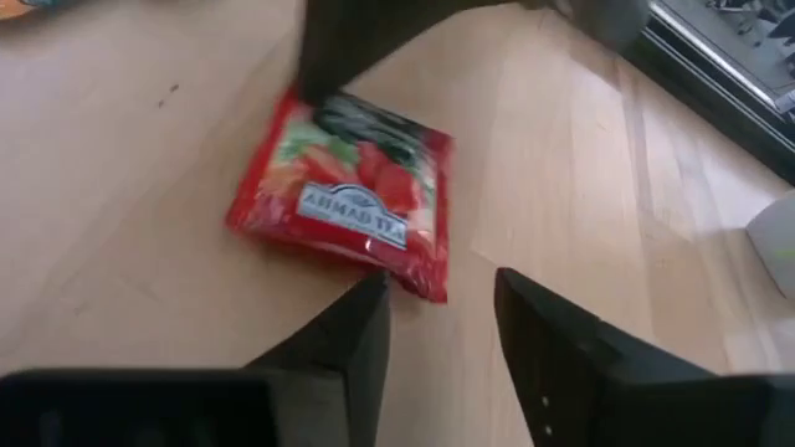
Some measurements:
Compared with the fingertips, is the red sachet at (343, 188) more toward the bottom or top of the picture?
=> Top.
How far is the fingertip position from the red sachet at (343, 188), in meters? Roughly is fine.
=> About 0.04 m.
